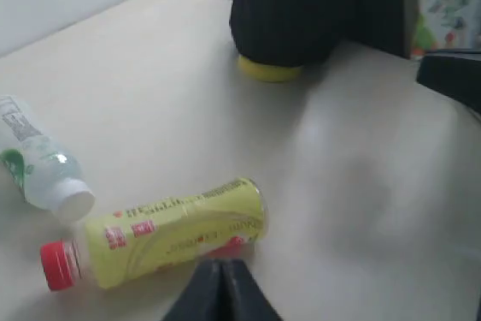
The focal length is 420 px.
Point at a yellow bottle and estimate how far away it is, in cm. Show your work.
Location: (171, 232)
Endpoints: (44, 270), (264, 204)
Apparent span = √((264 − 44)² + (270 − 204)²) = 230 px
Actual span ≈ 19.6 cm
Depth = focal length × actual span ÷ apparent span = 420 × 19.6 ÷ 230 = 35.8 cm
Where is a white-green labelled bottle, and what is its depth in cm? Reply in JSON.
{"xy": [30, 157], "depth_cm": 41.0}
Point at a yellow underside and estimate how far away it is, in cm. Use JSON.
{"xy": [270, 72], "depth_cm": 62.6}
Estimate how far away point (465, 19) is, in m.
0.605
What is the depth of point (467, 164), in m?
0.533
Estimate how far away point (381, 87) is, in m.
0.653
